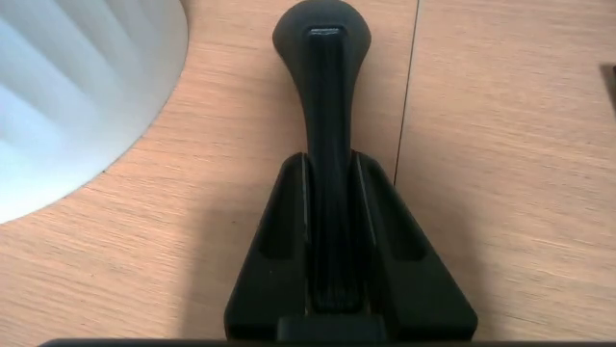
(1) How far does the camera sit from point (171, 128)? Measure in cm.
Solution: Point (171, 128) sits about 15.8cm away.
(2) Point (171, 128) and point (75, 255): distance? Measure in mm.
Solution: Roughly 70mm in a straight line.
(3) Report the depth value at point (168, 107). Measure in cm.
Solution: About 16.2cm from the camera.
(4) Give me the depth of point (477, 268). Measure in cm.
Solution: Looks like 12.6cm.
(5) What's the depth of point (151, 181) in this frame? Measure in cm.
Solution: Somewhere near 14.7cm.
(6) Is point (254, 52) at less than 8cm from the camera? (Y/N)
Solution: N
